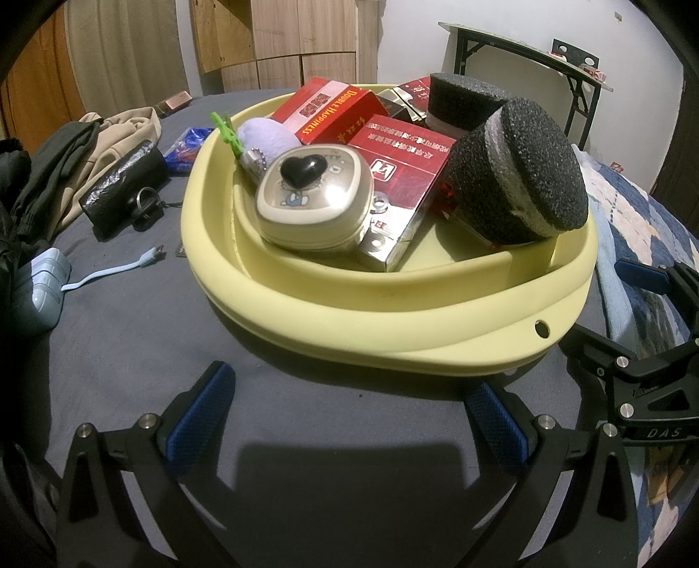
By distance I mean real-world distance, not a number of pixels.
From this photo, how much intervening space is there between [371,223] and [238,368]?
0.277 ft

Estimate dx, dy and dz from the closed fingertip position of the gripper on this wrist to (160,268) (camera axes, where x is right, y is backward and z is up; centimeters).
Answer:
(-11.2, -0.3, 4.8)

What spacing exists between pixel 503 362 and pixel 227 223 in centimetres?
12.6

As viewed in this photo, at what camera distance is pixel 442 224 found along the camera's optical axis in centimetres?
13.8

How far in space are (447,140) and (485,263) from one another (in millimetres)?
81

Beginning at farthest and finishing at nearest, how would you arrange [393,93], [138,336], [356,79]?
[356,79] → [393,93] → [138,336]

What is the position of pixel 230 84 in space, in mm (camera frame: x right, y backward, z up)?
(-817, -1356, 1463)

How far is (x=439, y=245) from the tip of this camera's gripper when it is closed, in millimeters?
76

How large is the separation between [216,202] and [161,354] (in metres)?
0.08

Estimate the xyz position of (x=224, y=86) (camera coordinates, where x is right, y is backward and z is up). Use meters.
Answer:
(-0.881, -1.374, 1.479)

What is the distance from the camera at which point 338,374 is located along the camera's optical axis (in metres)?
0.10

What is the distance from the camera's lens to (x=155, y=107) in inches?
10.38

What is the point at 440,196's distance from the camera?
130 millimetres

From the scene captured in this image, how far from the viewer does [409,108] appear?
16.1 centimetres

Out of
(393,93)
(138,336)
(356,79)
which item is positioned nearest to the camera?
(138,336)

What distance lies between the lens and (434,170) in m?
0.12

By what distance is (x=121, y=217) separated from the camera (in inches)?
6.30

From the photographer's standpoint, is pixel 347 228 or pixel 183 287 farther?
pixel 183 287

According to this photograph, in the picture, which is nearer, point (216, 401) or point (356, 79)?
point (216, 401)

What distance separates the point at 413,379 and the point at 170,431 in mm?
91

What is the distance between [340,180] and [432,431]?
0.328 ft

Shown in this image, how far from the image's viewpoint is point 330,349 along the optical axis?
0.233 feet

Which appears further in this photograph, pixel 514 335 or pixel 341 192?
pixel 341 192

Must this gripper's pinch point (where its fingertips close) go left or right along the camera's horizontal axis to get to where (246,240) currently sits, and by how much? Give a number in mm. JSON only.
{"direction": "left", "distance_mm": 43}

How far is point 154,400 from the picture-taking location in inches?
3.56

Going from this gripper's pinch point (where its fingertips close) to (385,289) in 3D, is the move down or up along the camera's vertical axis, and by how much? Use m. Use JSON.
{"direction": "up", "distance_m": 0.035}

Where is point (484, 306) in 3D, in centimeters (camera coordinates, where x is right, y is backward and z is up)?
(4.0, -6.9, -0.5)
